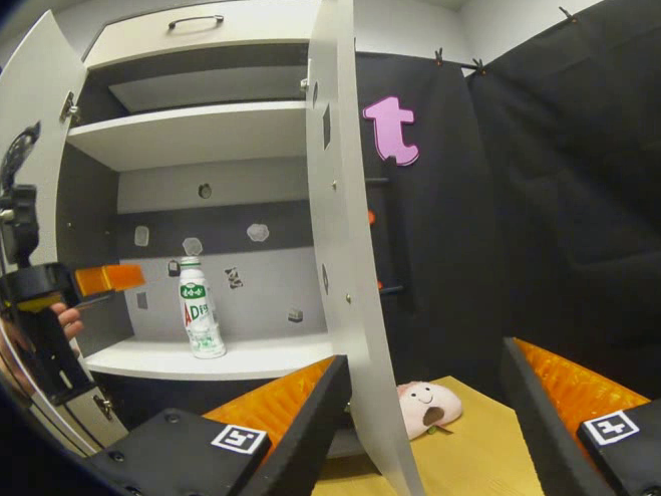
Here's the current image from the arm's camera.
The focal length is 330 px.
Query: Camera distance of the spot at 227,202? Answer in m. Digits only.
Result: 0.849
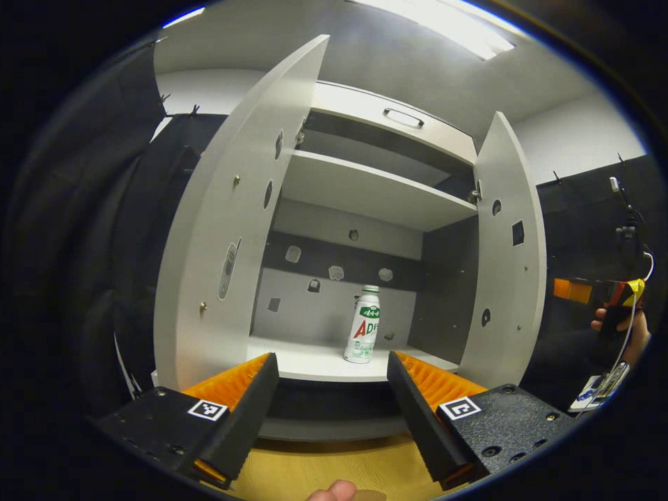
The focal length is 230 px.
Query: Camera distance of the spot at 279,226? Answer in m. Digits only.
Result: 0.617
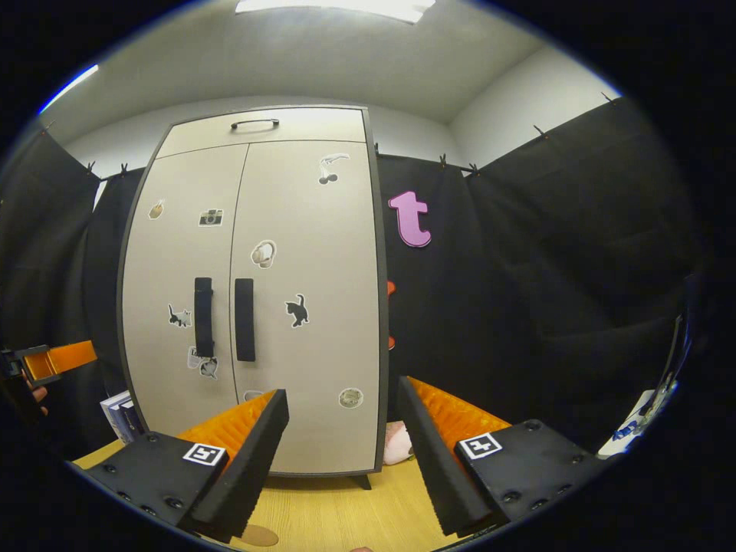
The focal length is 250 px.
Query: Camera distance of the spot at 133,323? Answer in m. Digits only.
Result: 0.313
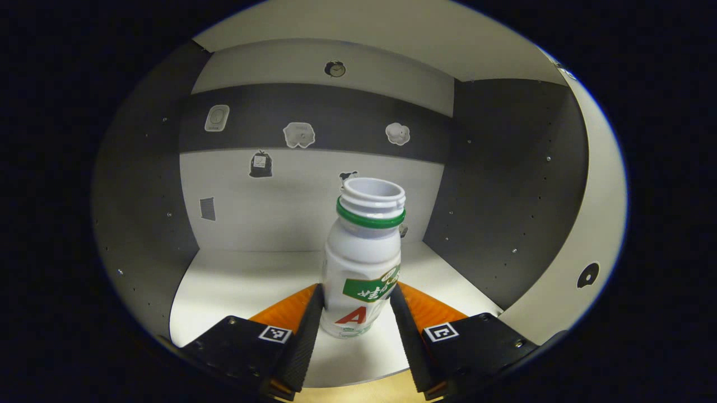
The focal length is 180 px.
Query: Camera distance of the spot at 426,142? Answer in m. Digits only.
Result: 0.284
